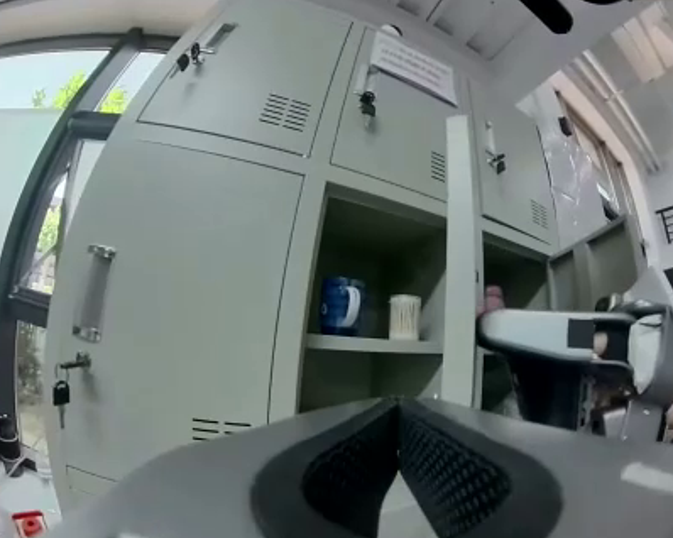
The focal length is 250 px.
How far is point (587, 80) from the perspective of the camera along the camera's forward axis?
2.304 metres

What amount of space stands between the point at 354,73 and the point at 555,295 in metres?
0.635

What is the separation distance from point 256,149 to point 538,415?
16.85 inches

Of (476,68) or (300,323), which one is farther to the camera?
(476,68)

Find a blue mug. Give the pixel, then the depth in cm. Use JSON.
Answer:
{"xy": [340, 301], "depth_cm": 39.4}

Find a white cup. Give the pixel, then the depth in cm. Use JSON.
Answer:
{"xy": [406, 317], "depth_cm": 40.9}

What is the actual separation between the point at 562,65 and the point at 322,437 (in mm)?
1919

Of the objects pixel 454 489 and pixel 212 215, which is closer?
pixel 454 489

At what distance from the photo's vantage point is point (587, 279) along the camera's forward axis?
1.073ft

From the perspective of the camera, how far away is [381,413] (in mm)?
89

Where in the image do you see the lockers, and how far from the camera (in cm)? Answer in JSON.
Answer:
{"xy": [354, 378], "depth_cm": 66.6}

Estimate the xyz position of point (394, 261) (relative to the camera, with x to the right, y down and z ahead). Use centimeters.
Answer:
(14.9, -2.0, 64.6)

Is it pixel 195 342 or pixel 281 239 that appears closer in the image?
pixel 195 342

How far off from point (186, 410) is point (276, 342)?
0.129 metres

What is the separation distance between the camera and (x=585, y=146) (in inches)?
111.40

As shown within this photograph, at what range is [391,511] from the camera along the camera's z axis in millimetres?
250

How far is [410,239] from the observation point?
50.8 centimetres

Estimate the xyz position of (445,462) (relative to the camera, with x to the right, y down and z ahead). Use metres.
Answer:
(0.031, 0.061, 0.062)

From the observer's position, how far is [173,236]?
0.960 feet

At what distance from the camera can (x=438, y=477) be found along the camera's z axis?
64 millimetres
